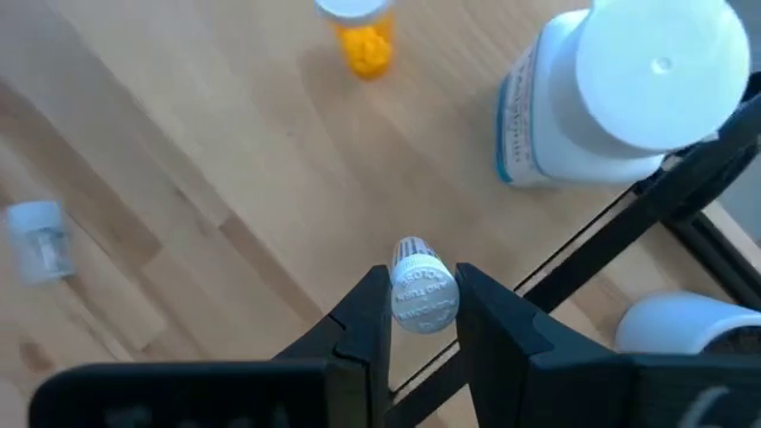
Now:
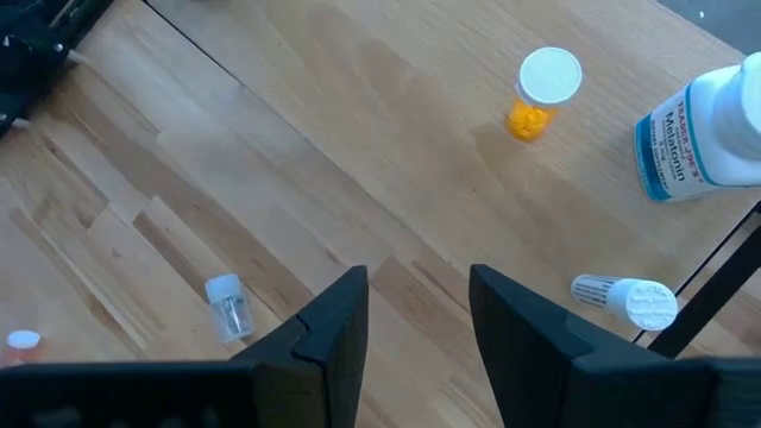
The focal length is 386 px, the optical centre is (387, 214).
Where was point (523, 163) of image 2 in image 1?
[359, 109]
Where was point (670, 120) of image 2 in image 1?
[520, 77]
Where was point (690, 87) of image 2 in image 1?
[542, 32]
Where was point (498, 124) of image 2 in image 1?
[332, 49]
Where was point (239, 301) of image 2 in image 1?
[59, 234]
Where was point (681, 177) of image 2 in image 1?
[518, 157]
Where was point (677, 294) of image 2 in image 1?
hidden
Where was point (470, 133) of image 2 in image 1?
[297, 59]
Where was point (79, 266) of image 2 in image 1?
out of view
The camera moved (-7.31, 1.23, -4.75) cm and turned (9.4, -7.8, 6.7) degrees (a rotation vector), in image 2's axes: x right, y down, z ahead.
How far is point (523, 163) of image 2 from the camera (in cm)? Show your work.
Same point in image 1: (359, 109)
Lens distortion: small
Corrected for the turn = (359, 109) rotated by (-9.4, 7.8, -6.7) degrees = (404, 176)
Shift in x = 404 − 523 = -119 px
Pixels from centre = 404 − 387 = 17 px
Depth = (focal length × move right − pixels from centre × move ahead) ÷ shift = (386 × (-7.31) − 17 × (-4.75)) ÷ (-119) = (-2821.66 − (-80.75)) ÷ (-119) = -2740.91 ÷ (-119) = 23.0 cm
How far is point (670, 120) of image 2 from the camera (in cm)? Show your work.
Same point in image 1: (520, 77)
Lens distortion: small
Corrected for the turn = (520, 77) rotated by (-9.4, 7.8, -6.7) degrees = (560, 122)
Shift in x = 560 − 670 = -110 px
Pixels from centre = 560 − 387 = 173 px
Depth = (focal length × move right − pixels from centre × move ahead) ÷ shift = (386 × (-7.31) − 173 × (-4.75)) ÷ (-110) = (-2821.66 − (-821.75)) ÷ (-110) = -1999.91 ÷ (-110) = 18.2 cm
